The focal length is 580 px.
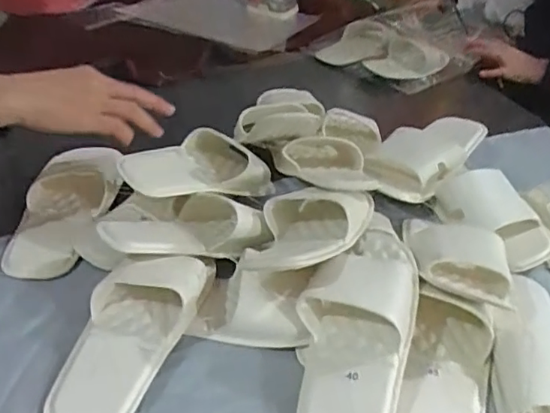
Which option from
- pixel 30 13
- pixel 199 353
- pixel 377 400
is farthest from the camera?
pixel 30 13

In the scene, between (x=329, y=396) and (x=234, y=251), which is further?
(x=234, y=251)

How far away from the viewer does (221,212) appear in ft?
2.254

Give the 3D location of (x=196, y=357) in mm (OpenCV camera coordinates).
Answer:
(-75, 145, 551)

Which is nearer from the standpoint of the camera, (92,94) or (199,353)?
(199,353)

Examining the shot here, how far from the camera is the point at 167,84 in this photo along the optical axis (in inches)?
39.65

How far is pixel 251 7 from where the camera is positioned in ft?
4.337

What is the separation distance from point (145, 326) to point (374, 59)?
0.827m

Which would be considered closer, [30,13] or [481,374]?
[481,374]

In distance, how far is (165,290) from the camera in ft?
1.883

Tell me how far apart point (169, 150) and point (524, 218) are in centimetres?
45.2

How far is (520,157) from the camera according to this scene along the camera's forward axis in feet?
3.199

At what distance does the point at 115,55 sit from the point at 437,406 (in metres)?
0.819

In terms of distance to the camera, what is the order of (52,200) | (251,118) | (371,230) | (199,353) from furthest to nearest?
(251,118) → (52,200) → (371,230) → (199,353)

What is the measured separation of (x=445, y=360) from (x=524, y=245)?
0.732 feet

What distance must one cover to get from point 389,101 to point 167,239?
0.680m

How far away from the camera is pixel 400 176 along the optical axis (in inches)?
31.76

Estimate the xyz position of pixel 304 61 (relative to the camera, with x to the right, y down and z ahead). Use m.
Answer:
(0.060, -0.297, 1.180)

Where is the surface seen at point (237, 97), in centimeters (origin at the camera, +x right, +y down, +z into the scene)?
(-7.0, -20.3, 106.9)

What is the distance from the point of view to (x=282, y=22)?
55.64 inches

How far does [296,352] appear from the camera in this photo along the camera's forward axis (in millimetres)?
561

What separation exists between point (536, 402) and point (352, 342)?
0.167 m

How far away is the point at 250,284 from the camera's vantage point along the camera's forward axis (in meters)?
0.579
